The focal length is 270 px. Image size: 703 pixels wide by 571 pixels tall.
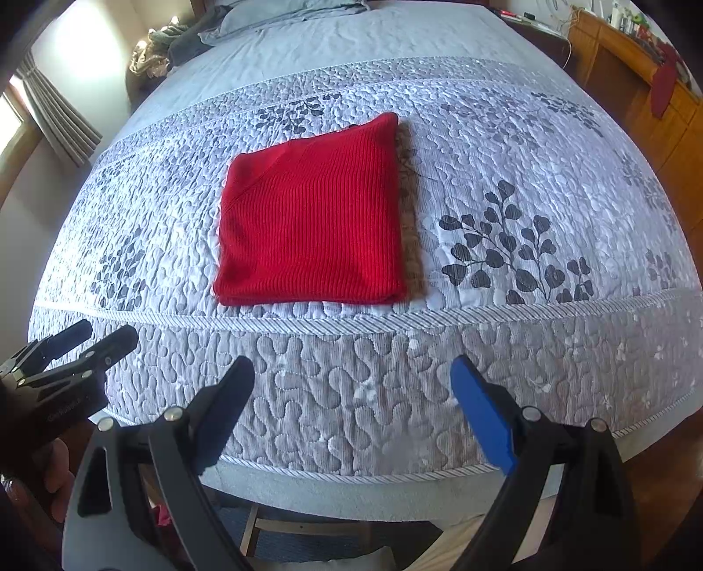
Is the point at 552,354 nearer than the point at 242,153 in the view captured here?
Yes

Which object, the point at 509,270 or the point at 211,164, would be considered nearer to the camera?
the point at 509,270

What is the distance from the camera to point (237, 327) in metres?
0.291

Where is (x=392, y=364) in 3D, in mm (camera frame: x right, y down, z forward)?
(37, 72, 249)

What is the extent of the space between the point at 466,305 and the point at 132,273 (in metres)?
0.517

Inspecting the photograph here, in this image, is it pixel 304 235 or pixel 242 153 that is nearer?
pixel 304 235

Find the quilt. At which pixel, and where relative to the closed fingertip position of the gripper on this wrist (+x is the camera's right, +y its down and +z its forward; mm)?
(505,359), offset (148, 33, 100)

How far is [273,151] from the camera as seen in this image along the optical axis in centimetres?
39.0

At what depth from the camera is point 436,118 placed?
366 mm

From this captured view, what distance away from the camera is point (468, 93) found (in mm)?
387

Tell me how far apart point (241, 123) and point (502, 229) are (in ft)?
1.859

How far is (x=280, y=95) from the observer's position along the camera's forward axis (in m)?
0.508

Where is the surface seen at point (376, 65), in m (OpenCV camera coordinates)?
(0.056, -0.544, 0.490)

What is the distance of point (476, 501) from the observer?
186 mm

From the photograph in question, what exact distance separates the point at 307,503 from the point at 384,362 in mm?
178

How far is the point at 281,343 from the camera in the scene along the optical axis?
0.276m

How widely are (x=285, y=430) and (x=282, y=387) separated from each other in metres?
0.046

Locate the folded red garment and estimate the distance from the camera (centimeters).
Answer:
(312,219), 32.0 centimeters

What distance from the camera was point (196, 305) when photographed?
313mm
